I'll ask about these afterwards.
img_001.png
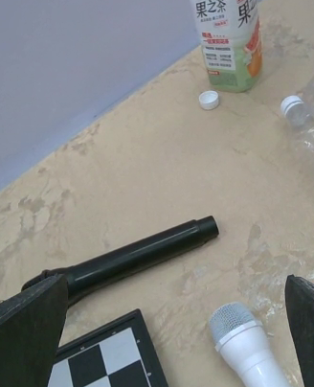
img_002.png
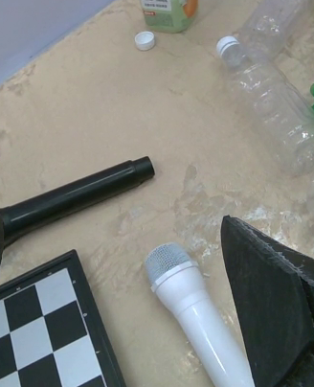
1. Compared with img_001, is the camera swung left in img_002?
no
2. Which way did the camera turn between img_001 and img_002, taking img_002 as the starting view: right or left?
left
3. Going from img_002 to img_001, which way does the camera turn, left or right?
left
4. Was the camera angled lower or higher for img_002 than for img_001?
lower
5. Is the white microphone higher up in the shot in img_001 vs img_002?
no
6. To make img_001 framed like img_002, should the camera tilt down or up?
down
